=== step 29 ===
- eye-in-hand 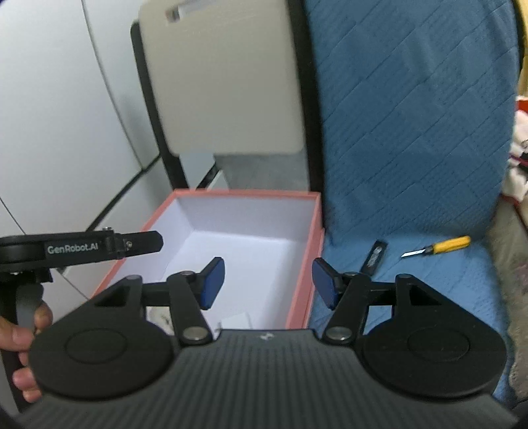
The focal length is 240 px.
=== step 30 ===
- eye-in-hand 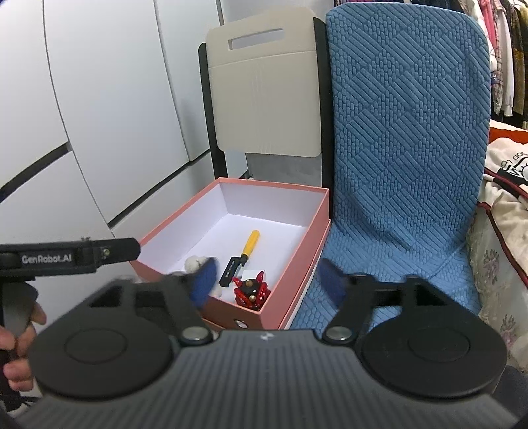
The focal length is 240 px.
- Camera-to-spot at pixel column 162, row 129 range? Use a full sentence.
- Seen from the camera, the spot at pixel column 162, row 129 lies at a depth of 649 mm.
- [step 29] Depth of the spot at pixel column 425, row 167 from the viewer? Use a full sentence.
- The depth of the spot at pixel column 425, row 167 is 338 mm.
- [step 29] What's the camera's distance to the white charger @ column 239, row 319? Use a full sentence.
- The distance from the camera to the white charger @ column 239, row 319 is 334 mm.
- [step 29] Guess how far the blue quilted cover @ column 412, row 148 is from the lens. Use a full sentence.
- Along the camera's viewing axis, the blue quilted cover @ column 412, row 148 is 329 mm out.
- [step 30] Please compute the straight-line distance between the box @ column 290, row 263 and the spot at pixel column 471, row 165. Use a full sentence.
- The actual distance between the box @ column 290, row 263 and the spot at pixel column 471, row 165 is close to 426 mm.
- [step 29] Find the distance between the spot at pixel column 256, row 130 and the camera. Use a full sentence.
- The camera sees the spot at pixel column 256, row 130 at a depth of 395 mm.
